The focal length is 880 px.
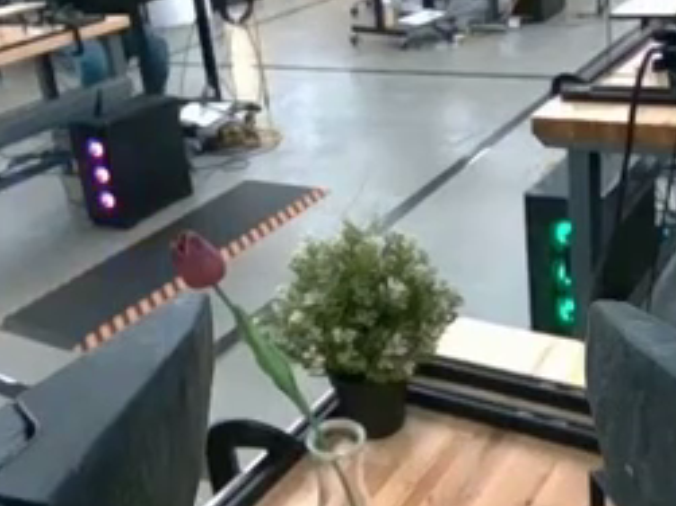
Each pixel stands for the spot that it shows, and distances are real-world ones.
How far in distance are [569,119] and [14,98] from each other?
2.991 m

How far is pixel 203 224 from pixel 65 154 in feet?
2.746

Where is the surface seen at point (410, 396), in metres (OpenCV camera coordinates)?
(0.079, 0.156, 0.968)

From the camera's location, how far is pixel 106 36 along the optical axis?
13.673ft

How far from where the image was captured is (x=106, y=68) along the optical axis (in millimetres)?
4223

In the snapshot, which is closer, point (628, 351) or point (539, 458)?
point (628, 351)

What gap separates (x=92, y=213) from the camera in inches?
156.62

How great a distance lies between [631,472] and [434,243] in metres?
3.251

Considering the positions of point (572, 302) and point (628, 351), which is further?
point (572, 302)

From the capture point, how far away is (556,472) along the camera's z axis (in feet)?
2.775

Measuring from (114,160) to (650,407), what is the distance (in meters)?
3.858

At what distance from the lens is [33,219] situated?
406.1 cm

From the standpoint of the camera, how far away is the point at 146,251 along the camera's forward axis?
11.810 feet

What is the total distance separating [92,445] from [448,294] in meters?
0.804

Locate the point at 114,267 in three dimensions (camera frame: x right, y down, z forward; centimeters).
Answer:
(-89.1, 5.6, 348.0)

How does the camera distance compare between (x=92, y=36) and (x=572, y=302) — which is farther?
(x=92, y=36)

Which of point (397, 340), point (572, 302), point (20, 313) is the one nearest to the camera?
point (397, 340)

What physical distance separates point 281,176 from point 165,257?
0.856 metres

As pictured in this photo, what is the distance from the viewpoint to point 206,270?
70.0 cm

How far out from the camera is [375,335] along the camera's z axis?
0.820 m

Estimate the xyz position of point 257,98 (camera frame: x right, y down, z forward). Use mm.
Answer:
(-466, -890, 4958)

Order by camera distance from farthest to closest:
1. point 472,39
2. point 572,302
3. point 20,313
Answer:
point 472,39 > point 20,313 > point 572,302

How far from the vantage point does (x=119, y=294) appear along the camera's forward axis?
3.279 metres
